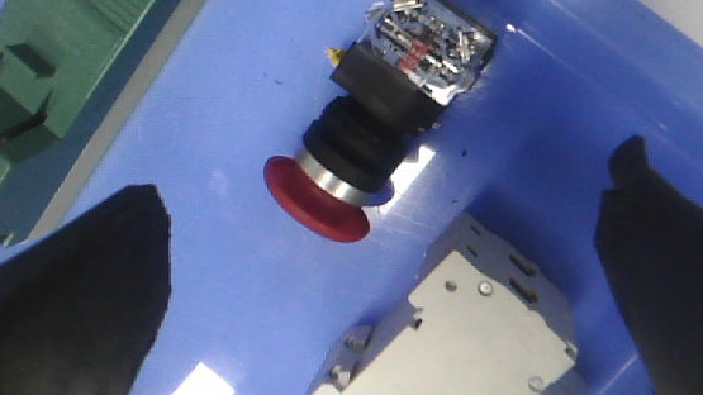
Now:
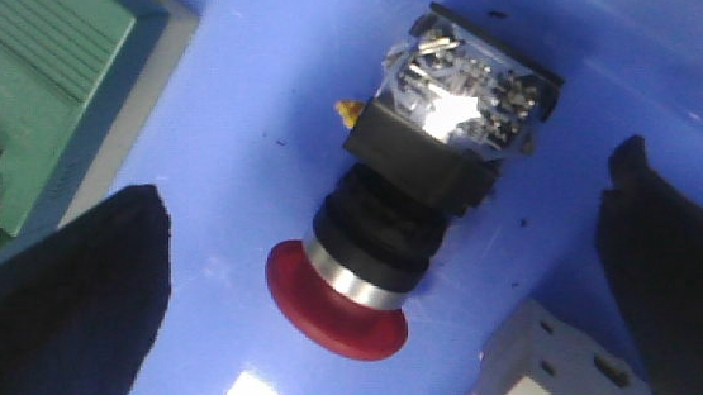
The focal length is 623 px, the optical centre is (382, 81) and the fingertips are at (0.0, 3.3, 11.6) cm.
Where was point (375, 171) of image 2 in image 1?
[353, 98]
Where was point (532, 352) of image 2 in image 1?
[462, 241]
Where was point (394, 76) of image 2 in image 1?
[373, 26]
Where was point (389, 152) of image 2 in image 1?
[365, 84]
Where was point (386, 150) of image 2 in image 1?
[363, 82]
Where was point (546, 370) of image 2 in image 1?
[471, 252]
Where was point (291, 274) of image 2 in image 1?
[284, 175]
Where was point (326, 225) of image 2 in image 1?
[313, 138]
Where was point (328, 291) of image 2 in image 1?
[313, 188]
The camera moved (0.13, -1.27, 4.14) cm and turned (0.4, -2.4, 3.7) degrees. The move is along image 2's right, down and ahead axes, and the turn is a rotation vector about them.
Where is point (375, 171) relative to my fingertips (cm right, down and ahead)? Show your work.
In image 1: (353, 98)
Lens distortion: small
Corrected for the turn = (353, 98) rotated by (-0.4, 2.4, -3.7) degrees = (380, 103)
Parallax in y = 103 - 171 = -68 px
Pixels from centre = 103 - 81 = 22 px
Depth = (focal length * move down - pixels from centre * move ahead) / parallax = (623 * (-1.27) - 22 * 4.14) / (-68) = (-791.21 - 91.08) / (-68) = -882.29 / (-68) = 13.0 cm
Right of the camera = (x - centre x) * depth / focal length = (375 - 382) * 13.0 / 623 = -0.1 cm
Down from the camera = (y - centre y) * depth / focal length = (171 - 81) * 13.0 / 623 = 1.9 cm
From the fingertips = (right, down, depth) - fingertips = (-0.1, 1.9, 13.0) - (0.0, 3.3, 11.6) = (-0.1, -1.4, 1.4) cm
Would the fingertips close on that exact spot? no
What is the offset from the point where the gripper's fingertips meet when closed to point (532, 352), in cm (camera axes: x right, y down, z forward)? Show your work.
In image 1: (462, 241)
Lens distortion: small
Corrected for the turn = (462, 241) rotated by (-0.4, 2.4, -3.7) degrees = (499, 240)
Parallax in y = 240 - 352 = -112 px
Pixels from centre = 240 - 81 = 159 px
Depth = (focal length * move down - pixels from centre * move ahead) / parallax = (623 * (-1.27) - 159 * 4.14) / (-112) = (-791.21 - 658.26) / (-112) = -1449.47 / (-112) = 12.9 cm
Right of the camera = (x - centre x) * depth / focal length = (532 - 382) * 12.9 / 623 = 3.1 cm
Down from the camera = (y - centre y) * depth / focal length = (352 - 81) * 12.9 / 623 = 5.6 cm
From the fingertips = (right, down, depth) - fingertips = (3.1, 5.6, 12.9) - (0.0, 3.3, 11.6) = (3.1, 2.3, 1.3) cm
Would the fingertips close on that exact spot? no
